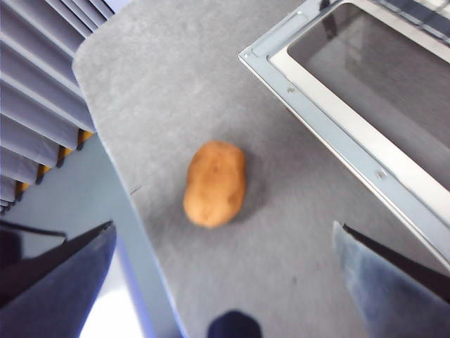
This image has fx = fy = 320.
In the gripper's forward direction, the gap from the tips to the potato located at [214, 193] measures 0.16 m.
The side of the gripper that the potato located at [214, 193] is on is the left.
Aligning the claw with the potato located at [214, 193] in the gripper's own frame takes 0.01 m to the left and 0.06 m down.
